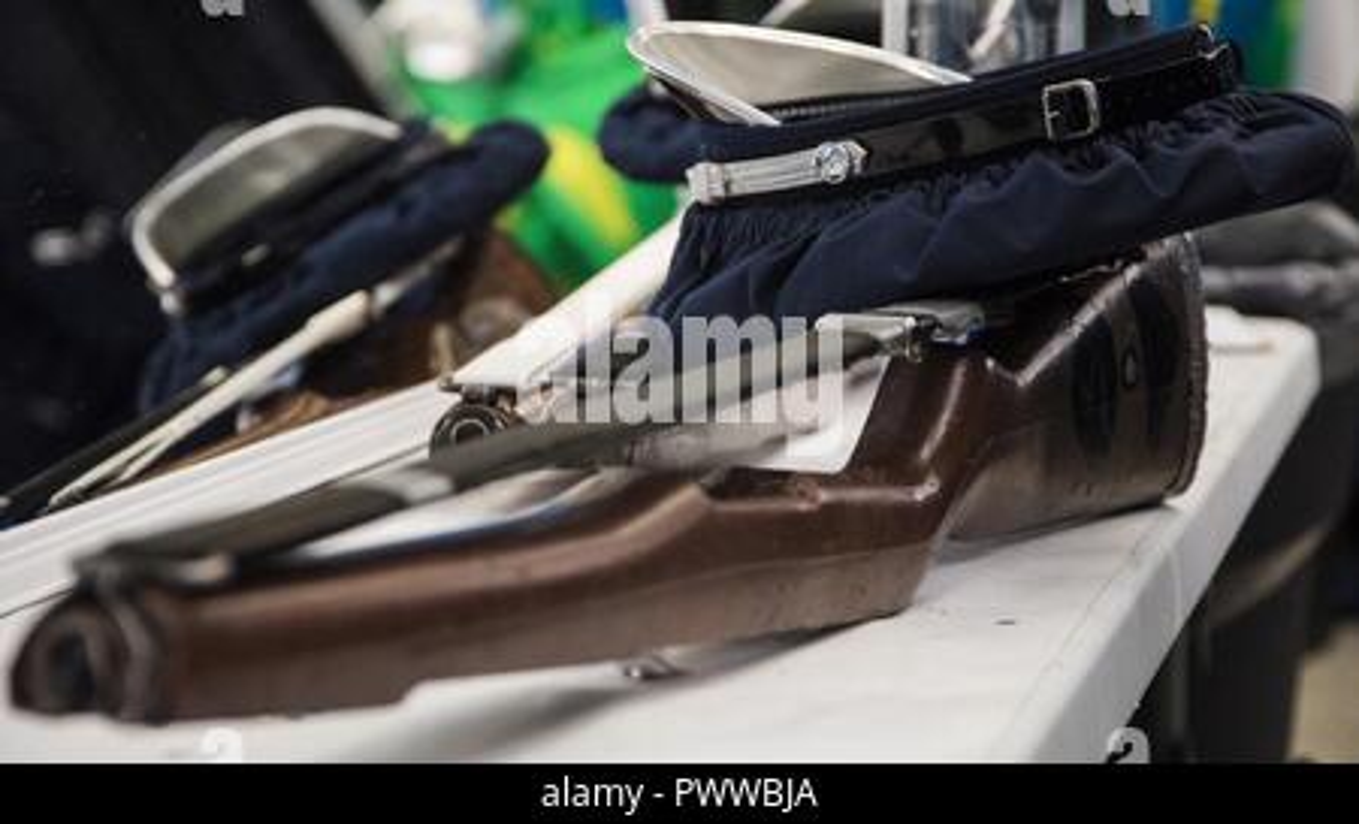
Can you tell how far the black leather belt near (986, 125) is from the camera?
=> Its depth is about 1015 mm.
